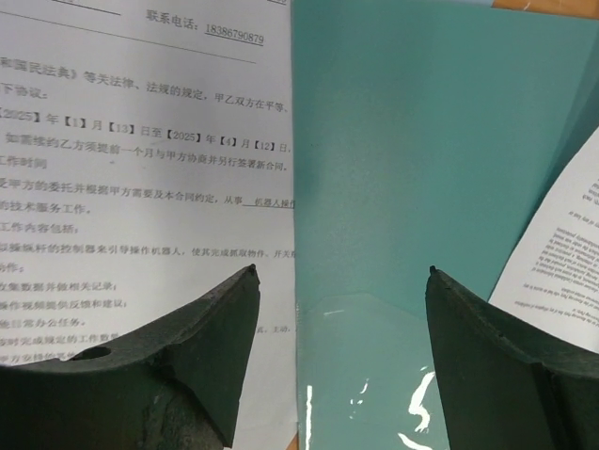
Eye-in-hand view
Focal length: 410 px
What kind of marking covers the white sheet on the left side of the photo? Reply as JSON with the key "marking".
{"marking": "printed Chinese text"}

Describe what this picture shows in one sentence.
Two black gripper fingers reach over a smooth, glossy green item lying flat between sheets of white paper printed with text.

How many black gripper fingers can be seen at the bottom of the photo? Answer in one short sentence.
There are two black gripper fingers.

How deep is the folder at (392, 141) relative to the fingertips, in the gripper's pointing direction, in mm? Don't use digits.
Eighty-four millimetres.

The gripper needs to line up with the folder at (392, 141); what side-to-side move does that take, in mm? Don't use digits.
Right by twenty-five millimetres.

